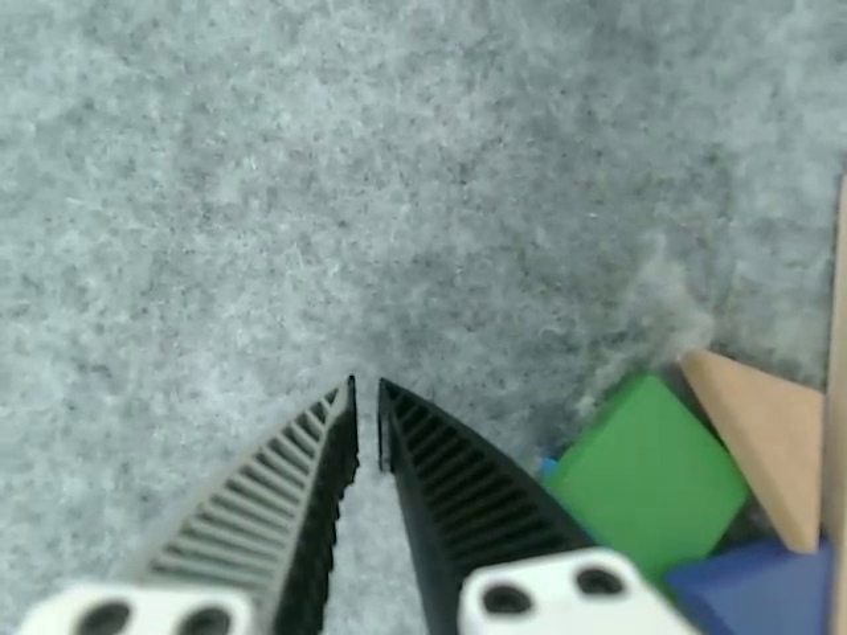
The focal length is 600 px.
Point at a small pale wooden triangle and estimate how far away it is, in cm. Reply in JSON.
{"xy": [765, 417], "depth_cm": 12.0}
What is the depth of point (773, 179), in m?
0.132
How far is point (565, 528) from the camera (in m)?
0.087
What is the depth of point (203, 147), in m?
0.130
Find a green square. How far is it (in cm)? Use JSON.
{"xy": [649, 482], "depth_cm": 12.1}
